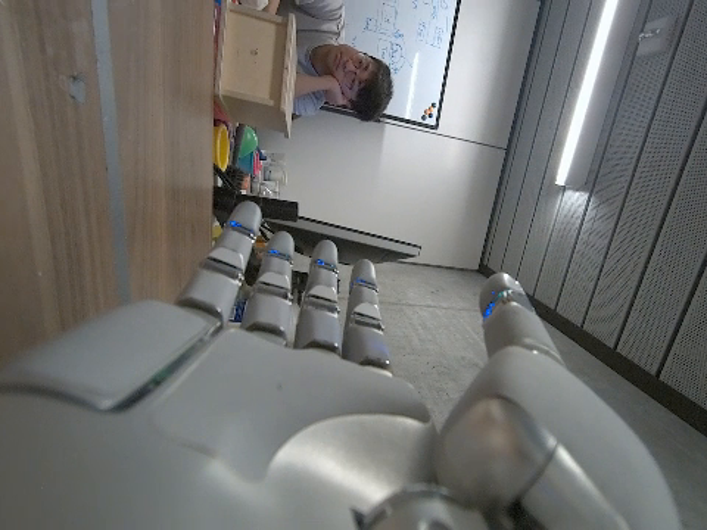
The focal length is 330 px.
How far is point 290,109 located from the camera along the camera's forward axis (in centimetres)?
65.1

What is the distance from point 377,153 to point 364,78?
3.210 ft

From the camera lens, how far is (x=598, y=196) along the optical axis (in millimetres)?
1500

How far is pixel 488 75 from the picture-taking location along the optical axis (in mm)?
2091

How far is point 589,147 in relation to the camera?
5.004ft

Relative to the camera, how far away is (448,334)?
1.473 meters

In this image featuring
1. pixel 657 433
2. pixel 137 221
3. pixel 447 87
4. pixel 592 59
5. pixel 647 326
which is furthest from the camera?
pixel 447 87

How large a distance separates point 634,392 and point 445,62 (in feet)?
5.990

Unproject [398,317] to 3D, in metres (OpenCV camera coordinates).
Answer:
(0.230, 0.240, 1.586)

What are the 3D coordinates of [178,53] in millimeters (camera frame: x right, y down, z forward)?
(-184, -209, 379)

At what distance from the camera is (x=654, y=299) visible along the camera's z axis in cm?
120.6

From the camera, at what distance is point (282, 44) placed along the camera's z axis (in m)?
0.565

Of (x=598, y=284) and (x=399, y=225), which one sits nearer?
(x=598, y=284)

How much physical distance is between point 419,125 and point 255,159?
4.122 ft

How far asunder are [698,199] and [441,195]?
4.684 feet

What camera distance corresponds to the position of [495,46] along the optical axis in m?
2.041

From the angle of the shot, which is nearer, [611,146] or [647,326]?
[647,326]

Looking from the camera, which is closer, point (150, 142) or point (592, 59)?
point (150, 142)

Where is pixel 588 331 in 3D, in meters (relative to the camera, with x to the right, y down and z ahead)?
(1.180, 0.311, 1.506)

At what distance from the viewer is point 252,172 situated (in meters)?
1.036

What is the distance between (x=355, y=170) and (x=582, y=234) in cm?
140.4

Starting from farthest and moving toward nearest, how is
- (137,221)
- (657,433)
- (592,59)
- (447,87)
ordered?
(447,87), (592,59), (657,433), (137,221)

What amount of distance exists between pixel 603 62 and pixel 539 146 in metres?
0.564
